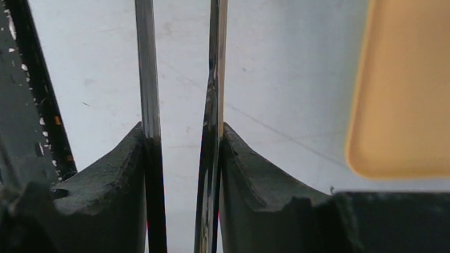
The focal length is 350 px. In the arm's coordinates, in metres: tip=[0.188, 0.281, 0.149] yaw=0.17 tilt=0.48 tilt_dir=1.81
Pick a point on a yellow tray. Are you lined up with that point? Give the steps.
Yellow tray: pixel (434, 127)
Spot straight below the gripper: (191, 38)
Gap right in the picture: about 0.219 m
Gap up in the picture: about -0.084 m
Picture right, in the arm's axes = (cos(yaw), sin(yaw)) = (cos(0.17), sin(0.17)) = (0.986, 0.169)
Picture up, in the arm's axes = (-sin(yaw), cos(yaw)) = (-0.169, 0.986)
Move = gap right * picture right + gap up * picture up = 0.219 * (0.986, 0.169) + (-0.084) * (-0.169, 0.986) = (0.230, -0.046) m
Target = tip + move = (0.188, 0.281) + (0.230, -0.046) = (0.418, 0.235) m
Distance to move = sqrt(0.230^2 + (-0.046)^2) = 0.235 m
Lined up (within 0.02 m)? 0.235 >= 0.02, so no
